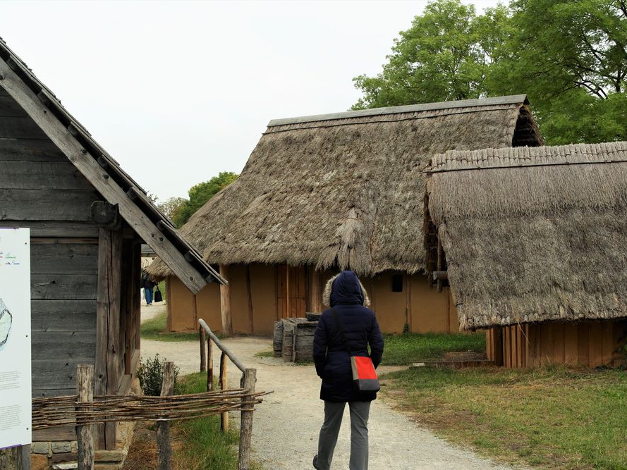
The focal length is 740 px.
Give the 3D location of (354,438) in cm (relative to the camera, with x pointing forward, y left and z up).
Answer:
(580, -32, -160)

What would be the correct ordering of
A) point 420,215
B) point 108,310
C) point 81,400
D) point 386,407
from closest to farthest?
point 81,400
point 108,310
point 386,407
point 420,215

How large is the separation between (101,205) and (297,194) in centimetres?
1227

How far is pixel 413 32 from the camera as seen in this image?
30.1m

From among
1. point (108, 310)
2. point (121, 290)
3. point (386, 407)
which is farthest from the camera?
point (386, 407)

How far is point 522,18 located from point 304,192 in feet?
32.3

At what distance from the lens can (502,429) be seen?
25.8 feet

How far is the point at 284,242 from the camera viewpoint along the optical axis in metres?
17.0

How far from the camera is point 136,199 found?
6052mm

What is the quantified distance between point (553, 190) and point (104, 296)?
8.10m

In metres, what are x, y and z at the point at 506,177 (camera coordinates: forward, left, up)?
(12.35, -3.22, 0.95)

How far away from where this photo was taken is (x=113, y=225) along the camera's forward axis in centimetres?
629

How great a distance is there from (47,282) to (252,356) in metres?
8.34

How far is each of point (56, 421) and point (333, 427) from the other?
2.11 m

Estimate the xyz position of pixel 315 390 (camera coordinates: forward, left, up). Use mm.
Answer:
(10875, -31, -2278)

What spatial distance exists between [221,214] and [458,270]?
9.53 metres

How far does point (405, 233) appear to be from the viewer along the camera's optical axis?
16.4 meters

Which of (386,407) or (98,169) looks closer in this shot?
(98,169)

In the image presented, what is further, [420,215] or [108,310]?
[420,215]

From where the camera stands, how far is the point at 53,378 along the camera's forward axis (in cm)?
657

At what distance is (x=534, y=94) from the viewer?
2345 cm

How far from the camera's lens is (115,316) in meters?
6.56

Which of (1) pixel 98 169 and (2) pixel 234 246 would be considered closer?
(1) pixel 98 169
